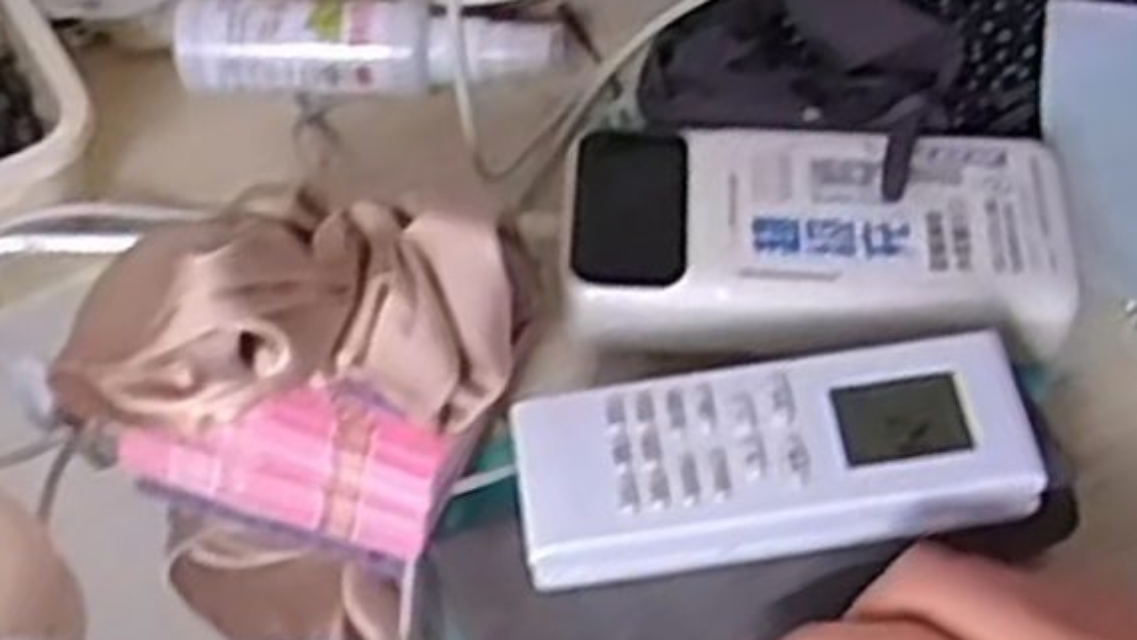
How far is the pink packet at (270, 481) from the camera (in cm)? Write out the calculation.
Endpoints: (122, 428), (434, 525)
True span ≈ 8.3 cm
Span in the image = √((434 − 122)² + (525 − 428)²) = 327 px
Focal length ≈ 1560 px
Distance = focal length × true span ÷ span in the image = 1560 × 8.3 ÷ 327 = 39.6 cm
